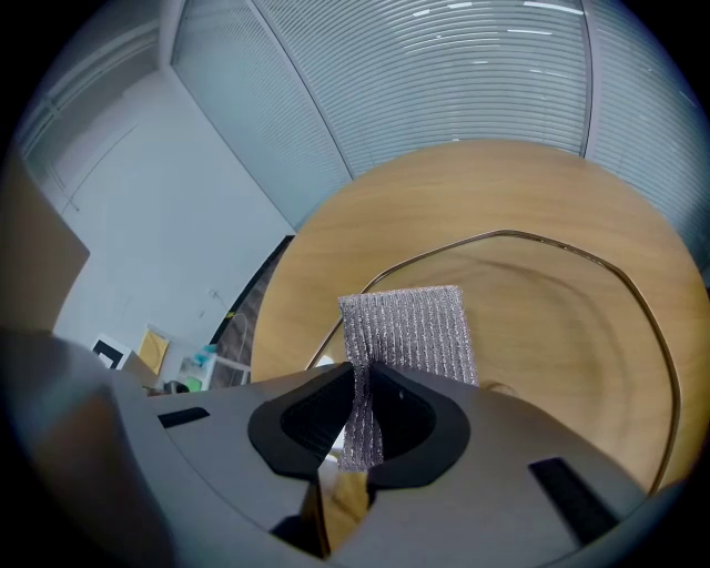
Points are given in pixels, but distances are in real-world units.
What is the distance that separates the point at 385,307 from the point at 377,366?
1.69 inches

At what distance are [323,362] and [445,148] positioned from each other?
0.68m

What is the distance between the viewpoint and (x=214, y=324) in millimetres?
1594

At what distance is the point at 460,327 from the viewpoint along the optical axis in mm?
109

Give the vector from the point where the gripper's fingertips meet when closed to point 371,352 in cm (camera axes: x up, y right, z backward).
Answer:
(0.5, 1.4, -0.6)

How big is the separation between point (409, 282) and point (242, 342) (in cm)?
180.7

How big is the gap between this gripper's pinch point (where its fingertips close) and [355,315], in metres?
0.03

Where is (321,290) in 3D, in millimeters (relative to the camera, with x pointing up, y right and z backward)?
(-10, -63, -262)

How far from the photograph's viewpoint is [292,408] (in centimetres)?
5.5

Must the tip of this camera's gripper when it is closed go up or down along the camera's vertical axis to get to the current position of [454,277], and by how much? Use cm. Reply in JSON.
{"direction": "up", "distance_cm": 6.0}

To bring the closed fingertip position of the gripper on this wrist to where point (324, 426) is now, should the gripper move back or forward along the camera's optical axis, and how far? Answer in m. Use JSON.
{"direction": "back", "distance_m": 0.033}

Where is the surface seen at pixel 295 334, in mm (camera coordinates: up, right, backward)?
(-74, -95, -230)

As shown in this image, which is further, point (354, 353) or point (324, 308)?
point (324, 308)

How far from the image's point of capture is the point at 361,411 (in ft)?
0.34

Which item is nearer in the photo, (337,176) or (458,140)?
(458,140)

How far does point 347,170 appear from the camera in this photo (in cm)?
85.0

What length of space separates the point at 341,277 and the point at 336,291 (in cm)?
2.5

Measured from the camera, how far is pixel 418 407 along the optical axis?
0.06 m

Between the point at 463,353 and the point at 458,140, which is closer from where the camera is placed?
the point at 463,353

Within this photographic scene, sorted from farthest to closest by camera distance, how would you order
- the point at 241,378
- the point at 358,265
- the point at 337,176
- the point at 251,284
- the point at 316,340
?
the point at 251,284 > the point at 241,378 > the point at 337,176 > the point at 358,265 > the point at 316,340

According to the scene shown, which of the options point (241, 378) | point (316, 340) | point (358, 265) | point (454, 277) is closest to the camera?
point (454, 277)

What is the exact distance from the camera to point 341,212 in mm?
392

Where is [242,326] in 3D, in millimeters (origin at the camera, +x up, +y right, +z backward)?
(-453, -1251, -1526)

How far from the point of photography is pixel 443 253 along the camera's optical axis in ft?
0.69

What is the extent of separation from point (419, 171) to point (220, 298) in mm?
2162

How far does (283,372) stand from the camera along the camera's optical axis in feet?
0.66

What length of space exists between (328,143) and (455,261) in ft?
3.13
